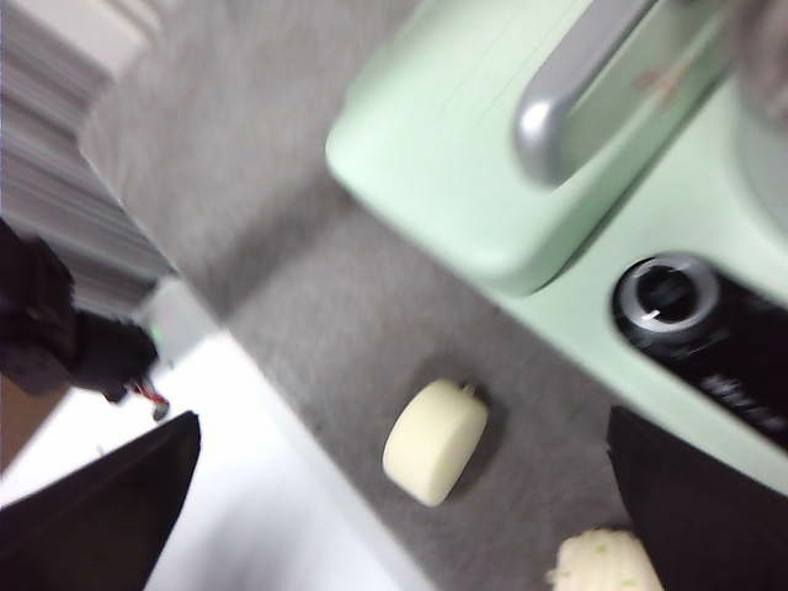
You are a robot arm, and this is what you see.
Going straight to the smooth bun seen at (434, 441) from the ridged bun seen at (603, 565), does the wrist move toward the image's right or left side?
Left
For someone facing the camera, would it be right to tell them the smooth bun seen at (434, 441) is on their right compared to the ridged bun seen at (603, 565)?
Yes
